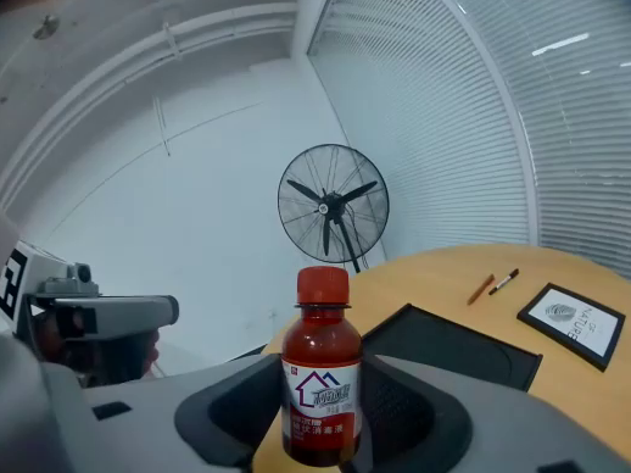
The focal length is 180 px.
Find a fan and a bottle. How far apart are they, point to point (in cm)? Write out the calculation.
Fan: pixel (334, 199), depth: about 113.7 cm
Bottle: pixel (323, 346), depth: about 8.9 cm
Gap in the image plane: about 46.3 cm
Depth gap = 113.7 - 8.9 = 104.8 cm
Straight-line distance = sqrt(gap in the image plane^2 + depth gap^2) = sqrt(46.3^2 + 104.8^2) = 114.6 cm
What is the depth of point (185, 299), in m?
1.361
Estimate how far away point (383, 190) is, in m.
0.964
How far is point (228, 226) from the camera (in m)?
1.359
